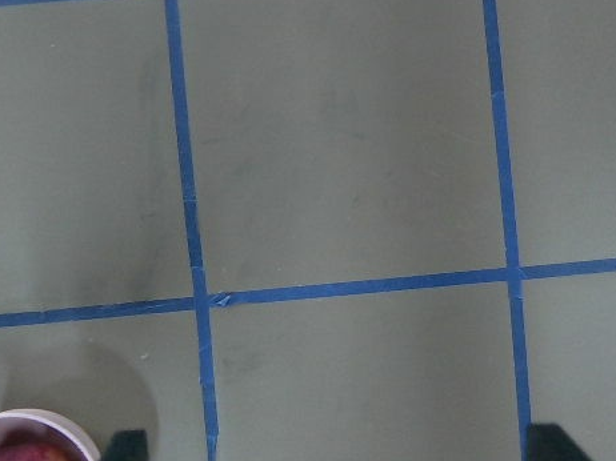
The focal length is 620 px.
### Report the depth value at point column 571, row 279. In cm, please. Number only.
47.4

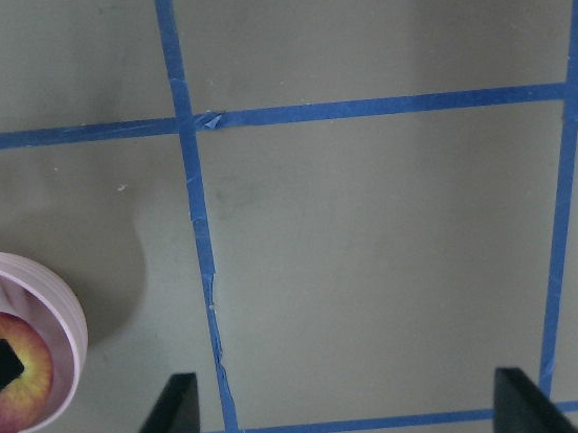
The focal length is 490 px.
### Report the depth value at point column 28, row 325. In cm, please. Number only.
29.1

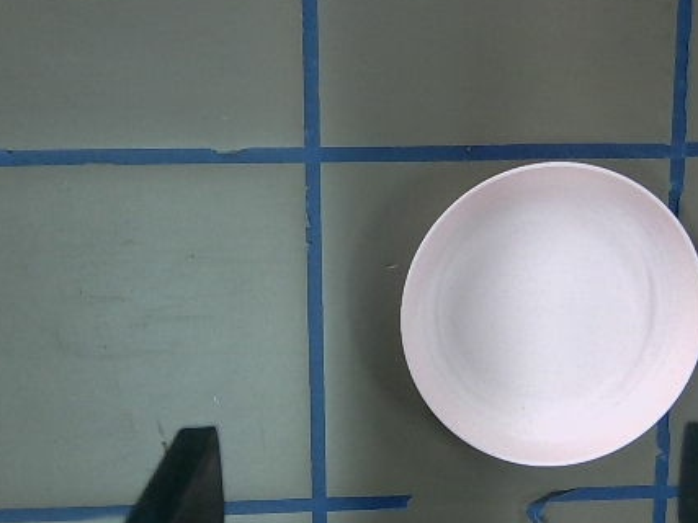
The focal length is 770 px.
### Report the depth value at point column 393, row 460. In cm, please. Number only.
52.0

